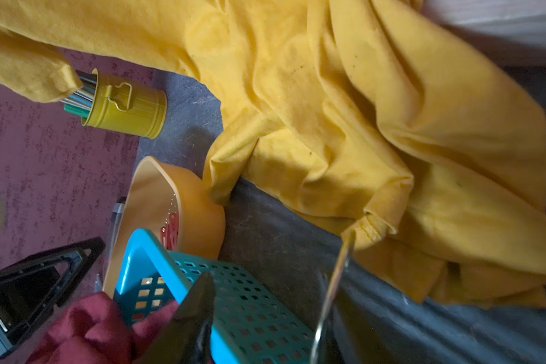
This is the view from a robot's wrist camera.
### Right or left: which way to slide the gripper toward the pencil cup at [128, 110]?
For the pencil cup at [128, 110], it's left.

### Right or left: which way to slide the gripper toward the mustard yellow cloth t-shirt at [379, 127]?
For the mustard yellow cloth t-shirt at [379, 127], it's right.

### how far forward along the approach axis is the pencil cup at [128, 110] relative to the finger tips
I'd say 0.34 m.

